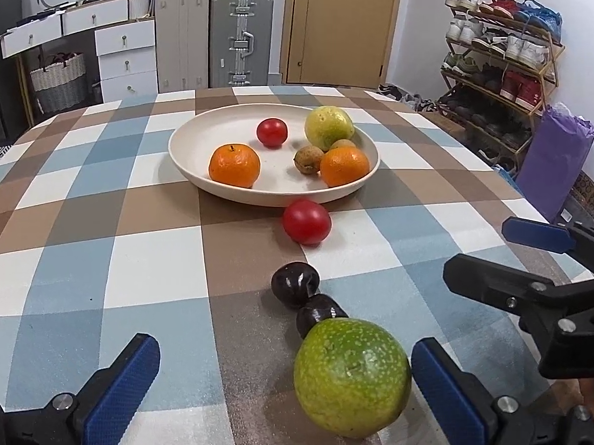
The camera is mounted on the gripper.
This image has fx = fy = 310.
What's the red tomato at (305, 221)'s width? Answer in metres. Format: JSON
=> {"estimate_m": 0.033}
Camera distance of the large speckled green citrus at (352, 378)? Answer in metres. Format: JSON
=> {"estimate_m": 0.103}
